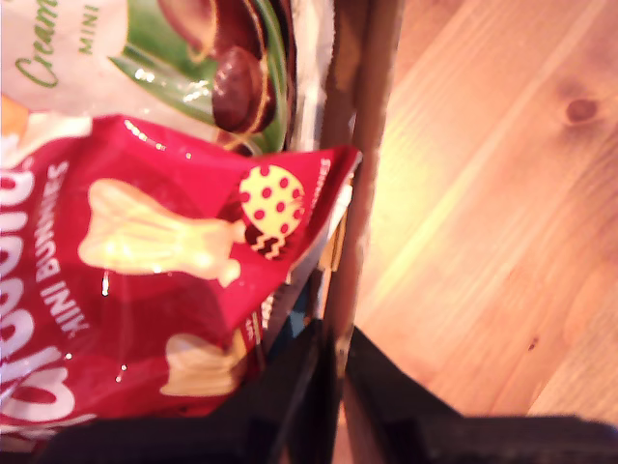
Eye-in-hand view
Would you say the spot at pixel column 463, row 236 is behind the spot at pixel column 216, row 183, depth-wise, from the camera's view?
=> Yes.
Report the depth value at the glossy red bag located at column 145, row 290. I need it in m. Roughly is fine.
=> About 0.12 m.
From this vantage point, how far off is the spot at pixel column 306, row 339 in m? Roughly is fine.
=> About 0.11 m.
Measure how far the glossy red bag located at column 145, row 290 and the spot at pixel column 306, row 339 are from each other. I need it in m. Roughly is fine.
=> About 0.05 m.
